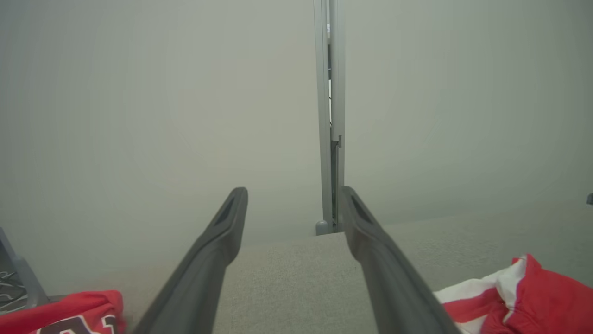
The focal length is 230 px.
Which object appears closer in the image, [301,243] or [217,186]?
[301,243]

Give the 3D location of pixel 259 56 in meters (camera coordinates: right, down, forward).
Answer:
(-0.093, -0.302, 0.568)

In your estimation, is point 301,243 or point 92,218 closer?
point 301,243

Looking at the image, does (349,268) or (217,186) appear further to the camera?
(217,186)

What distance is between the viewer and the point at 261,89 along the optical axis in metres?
0.593

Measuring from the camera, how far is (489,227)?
0.413 meters

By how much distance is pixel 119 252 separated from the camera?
0.696m

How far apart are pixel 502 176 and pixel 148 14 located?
1134mm

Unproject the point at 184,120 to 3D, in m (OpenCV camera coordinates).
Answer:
(-0.295, -0.149, 0.596)

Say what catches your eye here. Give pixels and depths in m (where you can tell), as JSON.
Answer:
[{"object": "garment", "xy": [547, 297]}, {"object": "table", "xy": [287, 278], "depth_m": 0.331}, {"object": "pale wall", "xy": [138, 92], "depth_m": 0.562}]

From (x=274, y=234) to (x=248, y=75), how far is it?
1.563ft

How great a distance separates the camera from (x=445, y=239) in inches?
15.27

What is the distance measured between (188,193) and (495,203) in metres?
1.021

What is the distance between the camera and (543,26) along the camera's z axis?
1.966ft

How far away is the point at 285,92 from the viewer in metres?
0.602

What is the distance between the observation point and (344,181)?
0.715m

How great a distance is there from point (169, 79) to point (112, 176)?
12.49 inches

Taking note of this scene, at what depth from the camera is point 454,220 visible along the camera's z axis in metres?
0.451
